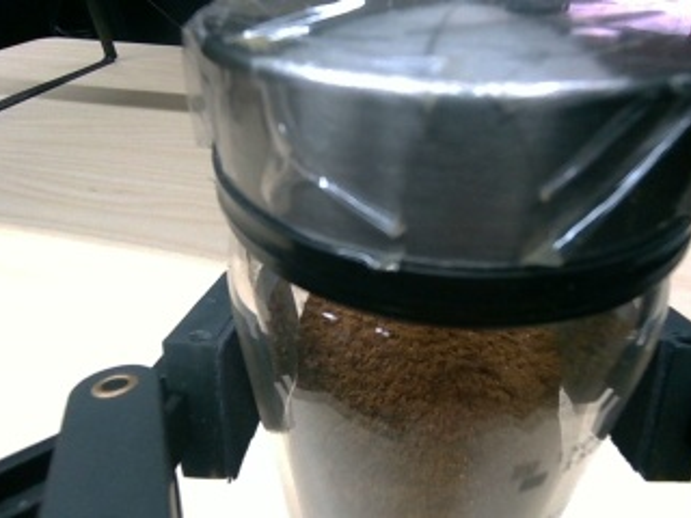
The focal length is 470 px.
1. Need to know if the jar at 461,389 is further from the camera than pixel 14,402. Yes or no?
no
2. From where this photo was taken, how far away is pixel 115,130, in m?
In camera coordinates, pixel 115,130 has a depth of 0.403 m.
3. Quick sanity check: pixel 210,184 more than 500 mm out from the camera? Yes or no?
no
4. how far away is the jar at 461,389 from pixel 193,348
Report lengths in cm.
Measured in 3D, the distance from pixel 193,348 to the jar at 461,389 is 4.0 cm.
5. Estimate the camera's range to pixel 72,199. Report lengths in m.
Pixel 72,199 is at a depth of 0.313 m.
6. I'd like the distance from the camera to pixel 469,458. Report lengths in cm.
Seen from the camera, pixel 469,458 lies at a depth of 6.2 cm.
